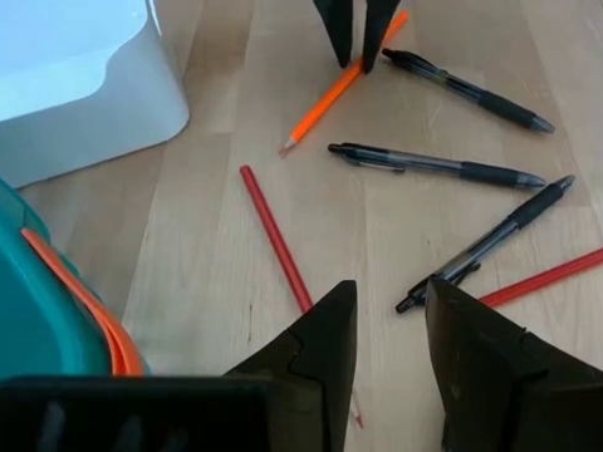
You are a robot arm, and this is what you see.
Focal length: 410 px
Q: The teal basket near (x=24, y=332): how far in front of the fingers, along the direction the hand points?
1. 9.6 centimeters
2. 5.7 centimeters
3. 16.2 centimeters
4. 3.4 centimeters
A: 1.
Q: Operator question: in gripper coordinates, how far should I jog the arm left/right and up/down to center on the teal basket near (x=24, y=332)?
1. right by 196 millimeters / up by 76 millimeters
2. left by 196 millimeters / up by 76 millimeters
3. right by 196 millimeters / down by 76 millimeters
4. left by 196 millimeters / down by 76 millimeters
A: 4.
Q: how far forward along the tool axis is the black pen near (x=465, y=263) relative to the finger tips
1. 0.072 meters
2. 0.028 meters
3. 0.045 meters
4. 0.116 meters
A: 4.
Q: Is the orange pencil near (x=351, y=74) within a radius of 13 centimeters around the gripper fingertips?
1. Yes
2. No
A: 2.
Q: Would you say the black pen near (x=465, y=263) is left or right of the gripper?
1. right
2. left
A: 1.
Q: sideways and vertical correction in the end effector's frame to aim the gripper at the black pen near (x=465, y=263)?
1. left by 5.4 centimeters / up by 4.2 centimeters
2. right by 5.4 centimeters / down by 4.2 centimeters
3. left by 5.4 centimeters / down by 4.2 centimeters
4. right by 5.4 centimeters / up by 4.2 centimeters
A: 2.
